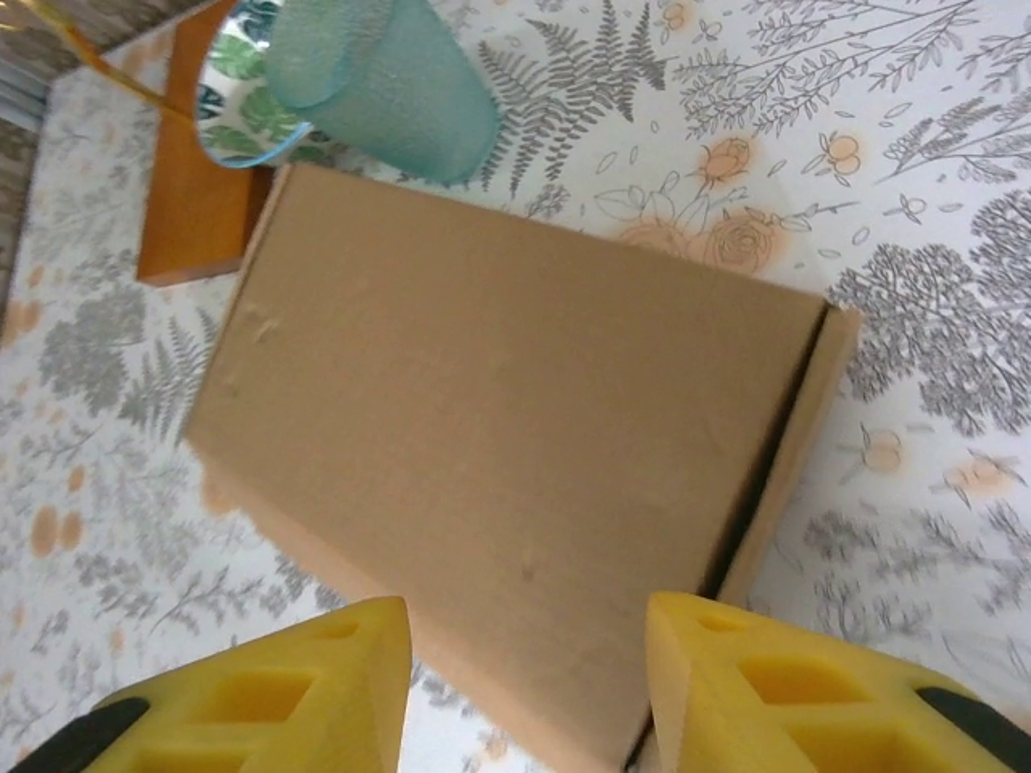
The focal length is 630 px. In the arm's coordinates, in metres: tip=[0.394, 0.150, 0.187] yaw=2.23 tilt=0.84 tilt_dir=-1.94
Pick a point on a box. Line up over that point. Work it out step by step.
Box: at (517, 425)
Spot straight below the gripper: (719, 583)
Gap right in the image ≈ -0.065 m
Gap up in the image ≈ 0.055 m
Image right, in the arm's axes = (cos(yaw), sin(yaw)) = (cos(2.23), sin(2.23)) = (-0.612, 0.790)
Image up, in the arm's axes = (-sin(yaw), cos(yaw)) = (-0.790, -0.612)
Move = gap right · image right + gap up · image up = -0.065 · (-0.612, 0.790) + 0.055 · (-0.790, -0.612) = (-0.004, -0.085) m
New position = tip + move = (0.394, 0.150) + (-0.004, -0.085) = (0.390, 0.065) m
Length of the move = √((-0.004)² + (-0.085)²) = 0.085 m
Lined up already (within 0.02 m)? 0.085 ≥ 0.02, so no
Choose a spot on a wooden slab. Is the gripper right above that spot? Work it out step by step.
Wooden slab: at (202, 205)
Spot straight below the gripper: (719, 583)
Gap right in the image ≈ -0.327 m
Gap up in the image ≈ 0.241 m
Image right, in the arm's axes = (cos(yaw), sin(yaw)) = (cos(2.23), sin(2.23)) = (-0.612, 0.790)
Image up, in the arm's axes = (-sin(yaw), cos(yaw)) = (-0.790, -0.612)
Move = gap right · image right + gap up · image up = -0.327 · (-0.612, 0.790) + 0.241 · (-0.790, -0.612) = (0.010, -0.406) m
New position = tip + move = (0.394, 0.150) + (0.010, -0.406) = (0.404, -0.256) m
Length of the move = √(0.010² + (-0.406)²) = 0.406 m
Lined up (within 0.02 m)? 0.406 ≥ 0.02, so no
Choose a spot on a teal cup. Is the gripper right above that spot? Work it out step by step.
Teal cup: at (374, 71)
Spot straight below the gripper: (719, 583)
Gap right in the image ≈ -0.105 m
Gap up in the image ≈ 0.196 m
Image right, in the arm's axes = (cos(yaw), sin(yaw)) = (cos(2.23), sin(2.23)) = (-0.612, 0.790)
Image up, in the arm's axes = (-sin(yaw), cos(yaw)) = (-0.790, -0.612)
Move = gap right · image right + gap up · image up = -0.105 · (-0.612, 0.790) + 0.196 · (-0.790, -0.612) = (-0.091, -0.203) m
New position = tip + move = (0.394, 0.150) + (-0.091, -0.203) = (0.303, -0.053) m
Length of the move = √((-0.091)² + (-0.203)²) = 0.222 m
Lined up (within 0.02 m)? 0.222 ≥ 0.02, so no
